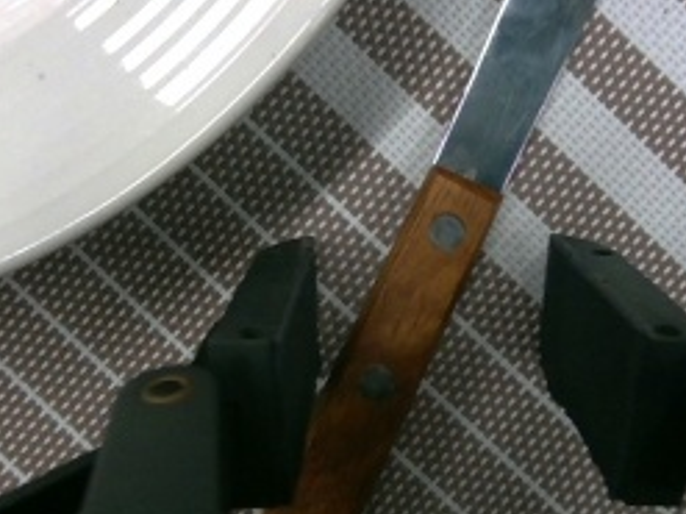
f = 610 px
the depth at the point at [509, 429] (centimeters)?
11.4
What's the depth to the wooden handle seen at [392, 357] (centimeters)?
9.3
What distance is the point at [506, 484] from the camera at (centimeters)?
11.5
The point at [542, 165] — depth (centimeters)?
10.8
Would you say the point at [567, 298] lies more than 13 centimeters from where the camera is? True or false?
False.
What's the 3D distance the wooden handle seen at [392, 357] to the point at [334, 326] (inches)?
0.6
